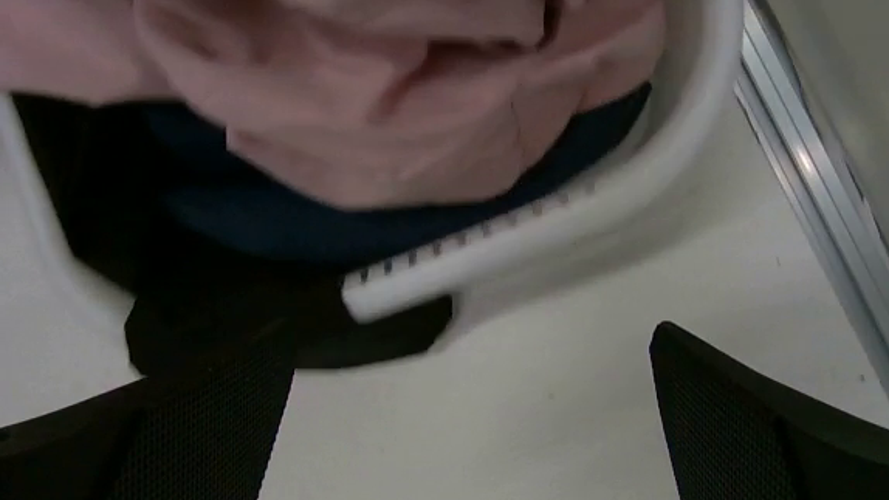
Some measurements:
**Question:** How far is the pink trousers at pixel <372, 25> from the end effector fingertips?
**Answer:** ~111 millimeters

